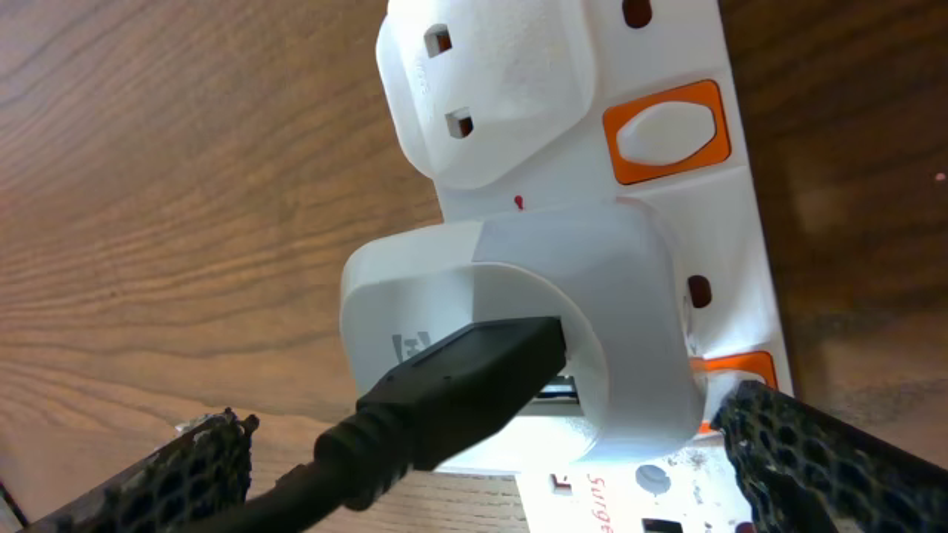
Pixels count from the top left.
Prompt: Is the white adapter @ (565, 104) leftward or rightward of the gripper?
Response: right

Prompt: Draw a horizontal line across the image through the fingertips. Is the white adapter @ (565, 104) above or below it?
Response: above

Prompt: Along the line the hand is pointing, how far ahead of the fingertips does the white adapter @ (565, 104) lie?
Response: 0.027 metres

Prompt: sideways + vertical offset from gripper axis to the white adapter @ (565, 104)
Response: right by 0.019 metres and up by 0.060 metres

